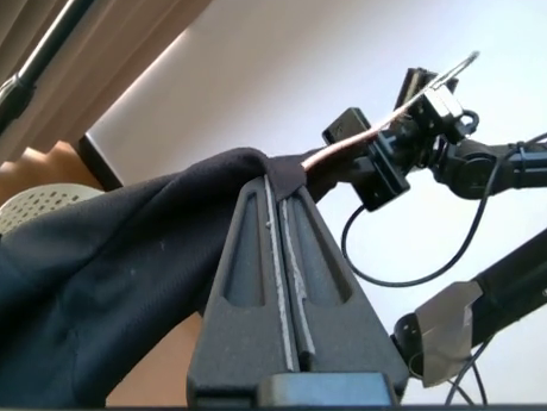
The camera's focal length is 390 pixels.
(1) Which one is less deep in the scene, point x=201, y=112 or point x=7, y=32?
Solution: Point x=7, y=32.
(2) Find the distance between point x=525, y=78 and the camera. Roughly is fine.
Solution: 1.2 m.
(3) farther from camera: point x=45, y=113 than point x=199, y=78?
Solution: Nope.
(4) Does point x=272, y=17 fall at a range of less than 0.8 m from the camera?
Solution: Nope.
(5) In this picture, how far from the camera is point x=146, y=73? Roughly is fine.
Solution: 1.5 m.
(6) what is distance between point x=146, y=73 and point x=199, y=78
Roughly is fine.
Solution: 0.2 m.
